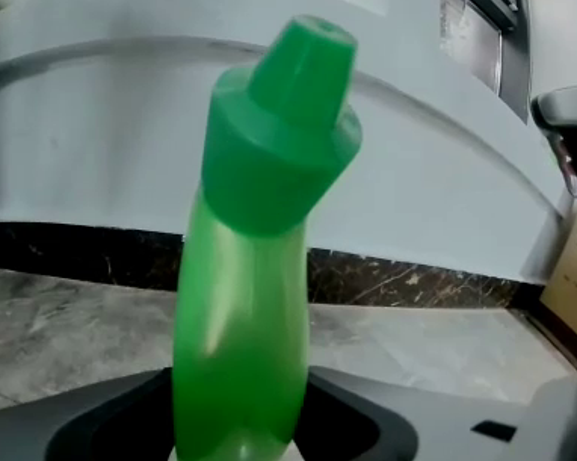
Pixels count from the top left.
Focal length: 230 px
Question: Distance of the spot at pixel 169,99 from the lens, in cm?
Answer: 23.0 cm.

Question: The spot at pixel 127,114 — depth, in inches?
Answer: The depth is 8.6 in.

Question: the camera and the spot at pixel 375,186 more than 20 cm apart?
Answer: yes

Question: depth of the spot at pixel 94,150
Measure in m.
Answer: Estimated at 0.218 m.

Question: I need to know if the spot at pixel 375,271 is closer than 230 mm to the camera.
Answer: no

